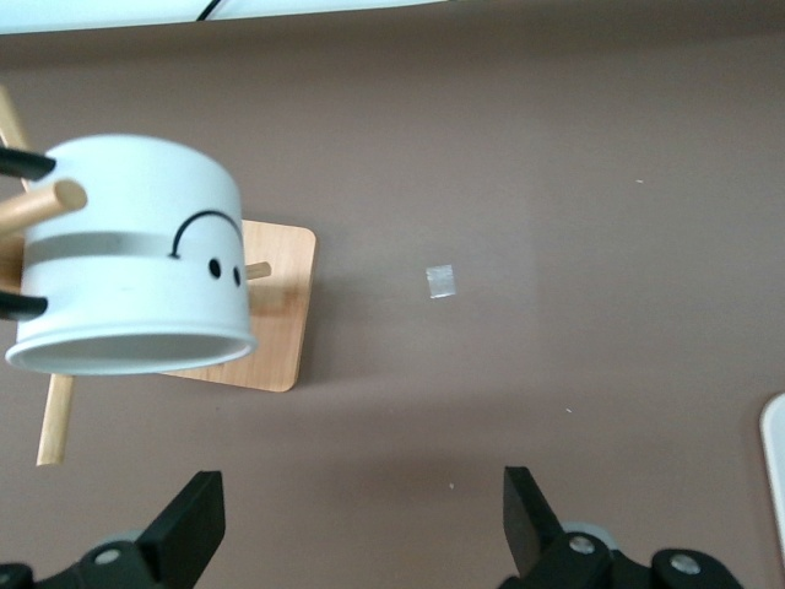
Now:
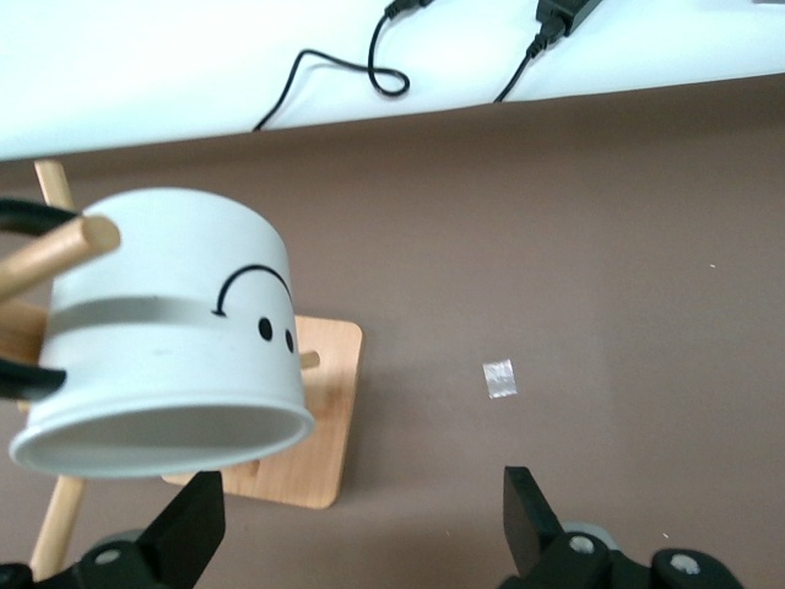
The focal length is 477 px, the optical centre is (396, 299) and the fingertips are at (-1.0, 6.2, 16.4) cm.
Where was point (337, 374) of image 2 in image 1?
[293, 276]
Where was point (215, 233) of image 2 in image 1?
[169, 182]
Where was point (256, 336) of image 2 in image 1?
[207, 275]
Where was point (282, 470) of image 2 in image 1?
[246, 361]
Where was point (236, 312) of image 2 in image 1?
[189, 254]
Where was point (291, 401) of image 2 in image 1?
[237, 328]
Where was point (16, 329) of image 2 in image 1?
[0, 255]
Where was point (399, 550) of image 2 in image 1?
[350, 424]
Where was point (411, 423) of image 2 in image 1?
[361, 320]
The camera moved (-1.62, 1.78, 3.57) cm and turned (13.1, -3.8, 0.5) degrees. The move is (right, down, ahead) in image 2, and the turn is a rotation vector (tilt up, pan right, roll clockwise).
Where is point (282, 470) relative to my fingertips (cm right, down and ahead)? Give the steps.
Same point in image 1: (246, 361)
Lens distortion: small
Without the rotation = (246, 361) rotated by (-13.1, 3.8, -0.5) degrees = (274, 476)
Shift in x = 274 - 282 = -8 px, too small to triangulate
Depth by eye ≈ 40.2 cm
Right of the camera = (x - centre x) * depth / focal length = (282 - 396) * 40.2 / 477 = -9.6 cm
Down from the camera = (y - centre y) * depth / focal length = (470 - 299) * 40.2 / 477 = 14.4 cm
From the fingertips = (right, down, depth) - fingertips = (-9.6, 14.4, 40.2) - (-1.0, 6.2, 16.4) = (-8.6, 8.2, 23.8) cm
If I closed now, would that point be between the fingertips? no
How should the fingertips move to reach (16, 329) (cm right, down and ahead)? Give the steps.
Same point in image 1: (0, 255)
Lens distortion: small
Without the rotation = (0, 255) rotated by (-13.1, 3.8, -0.5) degrees = (49, 367)
Shift in y = 367 - 329 = 38 px
Pixels from centre = 367 - 299 = 68 px
Depth = (focal length * move down - pixels from centre * move ahead) / shift = (477 * 1.78 - 68 * 3.57) / 38 = (849.06 - 242.76) / 38 = 606.3 / 38 = 16.0 cm
Right of the camera = (x - centre x) * depth / focal length = (16 - 396) * 16.0 / 477 = -12.7 cm
Down from the camera = (y - centre y) * depth / focal length = (329 - 299) * 16.0 / 477 = 1.0 cm
From the fingertips = (right, down, depth) - fingertips = (-12.7, 1.0, 16.0) - (-1.0, 6.2, 16.4) = (-11.7, -5.2, -0.4) cm
If I closed now, would that point be between the fingertips? no
